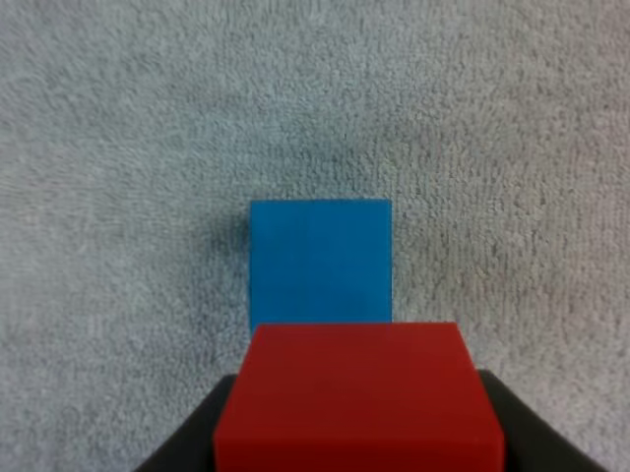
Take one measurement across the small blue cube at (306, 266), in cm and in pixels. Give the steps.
Actual span ≈ 4.0 cm
Edge pixels: (249, 266), (391, 266)
Apparent span = 391 - 249 = 142 px
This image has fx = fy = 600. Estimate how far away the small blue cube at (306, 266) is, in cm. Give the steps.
Distance from the camera = focal length · actual span / apparent span = 600 · 4.0 / 142 = 16.9 cm
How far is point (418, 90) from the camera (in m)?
0.21
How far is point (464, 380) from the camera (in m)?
0.10
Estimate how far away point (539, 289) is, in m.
0.21
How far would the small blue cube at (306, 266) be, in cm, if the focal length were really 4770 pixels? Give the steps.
Distance from the camera = focal length · actual span / apparent span = 4770 · 4.0 / 142 = 134.4 cm
